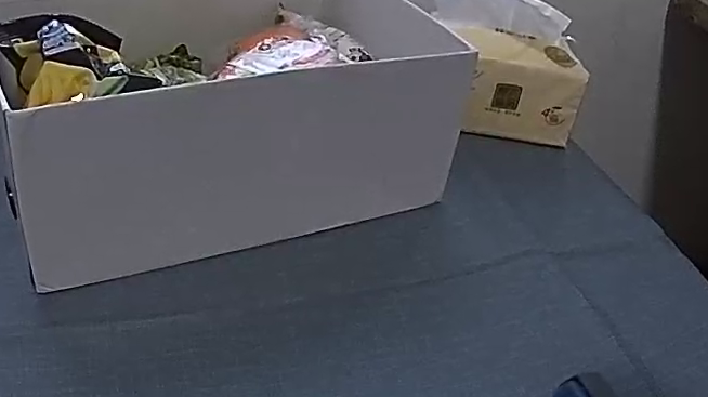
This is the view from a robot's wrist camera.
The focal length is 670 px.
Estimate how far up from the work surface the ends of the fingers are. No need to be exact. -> 17 cm.
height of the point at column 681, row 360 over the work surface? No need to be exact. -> 0 cm.
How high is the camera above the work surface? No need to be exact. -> 28 cm.
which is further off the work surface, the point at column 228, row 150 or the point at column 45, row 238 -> The point at column 228, row 150.
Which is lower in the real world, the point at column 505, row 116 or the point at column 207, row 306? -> The point at column 207, row 306.
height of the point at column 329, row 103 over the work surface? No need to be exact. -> 10 cm.
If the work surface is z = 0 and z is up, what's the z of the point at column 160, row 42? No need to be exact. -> 5 cm.
